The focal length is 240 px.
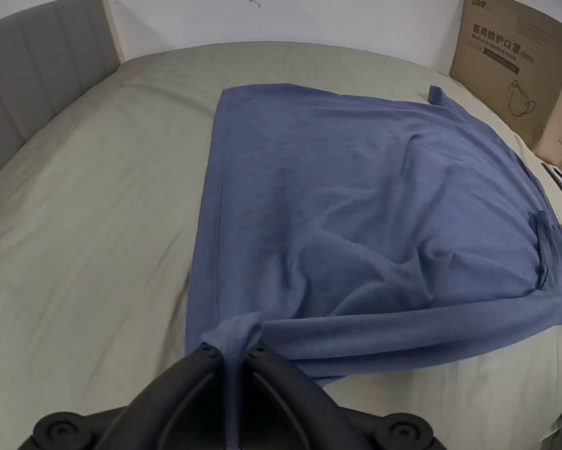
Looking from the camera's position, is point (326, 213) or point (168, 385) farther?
point (326, 213)

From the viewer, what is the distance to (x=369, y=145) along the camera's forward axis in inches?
10.37

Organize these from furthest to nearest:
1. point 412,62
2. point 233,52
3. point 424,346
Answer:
point 412,62
point 233,52
point 424,346

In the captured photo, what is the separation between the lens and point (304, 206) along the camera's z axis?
7.93 inches

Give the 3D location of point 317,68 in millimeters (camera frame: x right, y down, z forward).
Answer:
(107, -390, 526)

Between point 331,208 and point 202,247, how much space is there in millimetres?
108

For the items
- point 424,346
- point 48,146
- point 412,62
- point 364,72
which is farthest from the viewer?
point 412,62

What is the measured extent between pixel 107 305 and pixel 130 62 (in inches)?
39.81

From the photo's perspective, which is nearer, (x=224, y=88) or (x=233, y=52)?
(x=224, y=88)

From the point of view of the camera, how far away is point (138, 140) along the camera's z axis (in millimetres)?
287

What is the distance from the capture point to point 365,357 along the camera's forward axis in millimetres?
124

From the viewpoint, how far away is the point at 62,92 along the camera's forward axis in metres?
0.419

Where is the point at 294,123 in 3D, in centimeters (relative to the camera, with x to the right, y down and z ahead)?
(2.1, -12.9, 29.2)

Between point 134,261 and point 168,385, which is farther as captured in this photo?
point 134,261

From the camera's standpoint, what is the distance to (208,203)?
0.689ft

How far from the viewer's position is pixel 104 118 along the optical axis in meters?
0.341

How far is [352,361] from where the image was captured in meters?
0.122

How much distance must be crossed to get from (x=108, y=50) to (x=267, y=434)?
110.7 cm

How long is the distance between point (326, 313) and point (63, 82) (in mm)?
845

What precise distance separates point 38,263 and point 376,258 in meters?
0.308

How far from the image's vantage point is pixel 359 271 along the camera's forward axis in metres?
0.156

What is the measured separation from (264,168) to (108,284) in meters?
0.178

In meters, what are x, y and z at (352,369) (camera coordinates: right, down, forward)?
(0.045, 0.081, 0.121)
